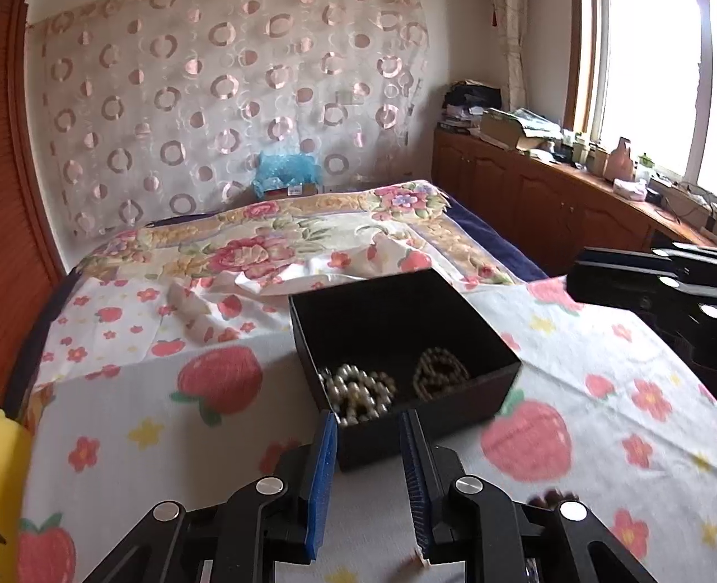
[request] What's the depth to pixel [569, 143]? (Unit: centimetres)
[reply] Approximately 146.0 centimetres.
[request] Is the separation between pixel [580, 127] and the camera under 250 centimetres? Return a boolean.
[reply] true
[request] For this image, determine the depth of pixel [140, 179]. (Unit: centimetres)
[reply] 159.0 centimetres.
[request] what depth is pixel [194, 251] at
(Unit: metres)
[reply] About 1.052 metres.
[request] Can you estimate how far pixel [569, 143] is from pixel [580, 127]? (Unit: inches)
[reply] roughly 8.0 inches
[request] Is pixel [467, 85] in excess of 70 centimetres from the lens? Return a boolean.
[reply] true
